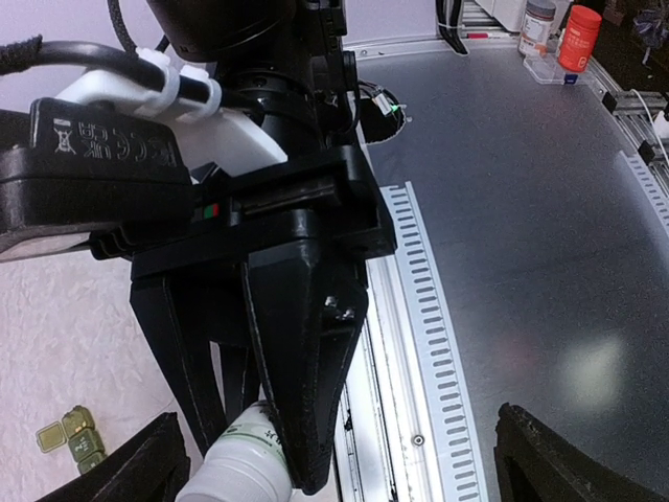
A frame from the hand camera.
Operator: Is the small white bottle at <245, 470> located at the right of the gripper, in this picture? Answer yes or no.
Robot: no
